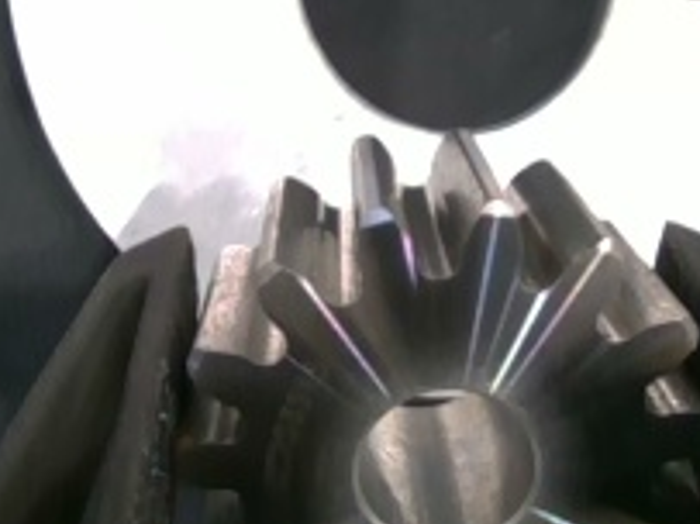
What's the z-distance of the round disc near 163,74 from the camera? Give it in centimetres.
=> 17.4 centimetres
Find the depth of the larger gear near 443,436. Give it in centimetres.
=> 10.8 centimetres
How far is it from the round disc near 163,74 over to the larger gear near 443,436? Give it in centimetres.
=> 8.9 centimetres
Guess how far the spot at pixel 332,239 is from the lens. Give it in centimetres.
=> 10.8 centimetres
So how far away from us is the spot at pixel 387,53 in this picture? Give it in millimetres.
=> 180 millimetres
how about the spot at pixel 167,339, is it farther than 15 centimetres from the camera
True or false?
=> false
